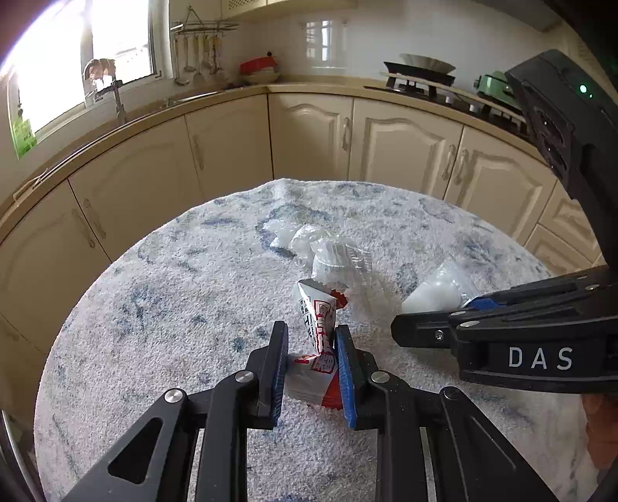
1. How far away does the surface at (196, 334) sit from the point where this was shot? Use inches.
4.8 inches from the camera.
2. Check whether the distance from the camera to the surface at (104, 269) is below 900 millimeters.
yes
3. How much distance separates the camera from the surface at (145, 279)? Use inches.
Somewhere near 5.9 inches.
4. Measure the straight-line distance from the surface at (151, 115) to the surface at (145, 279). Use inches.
Close to 26.2 inches.
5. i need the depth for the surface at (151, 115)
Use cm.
Around 48.1 centimeters.
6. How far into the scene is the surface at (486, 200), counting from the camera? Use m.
It's roughly 0.659 meters from the lens.
